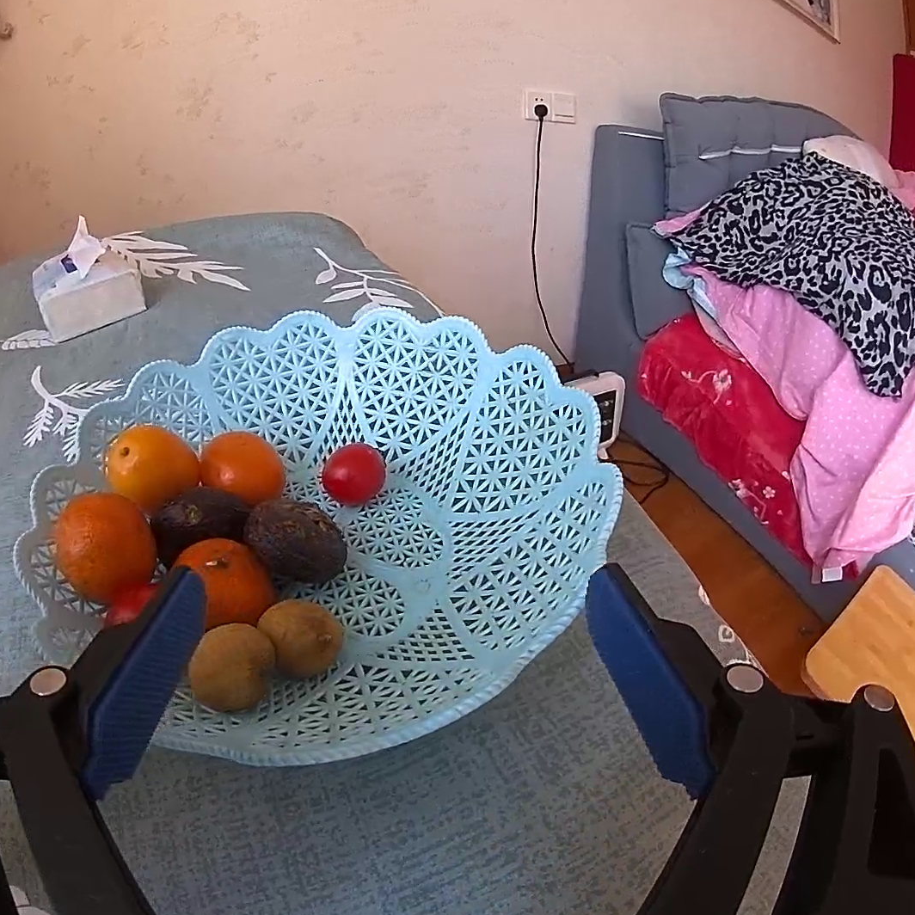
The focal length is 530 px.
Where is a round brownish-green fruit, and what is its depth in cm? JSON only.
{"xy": [294, 539], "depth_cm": 17.4}
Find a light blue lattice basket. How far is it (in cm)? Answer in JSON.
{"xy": [475, 555], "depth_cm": 19.9}
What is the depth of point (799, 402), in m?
0.90
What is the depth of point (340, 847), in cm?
11.5
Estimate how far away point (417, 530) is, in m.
0.22
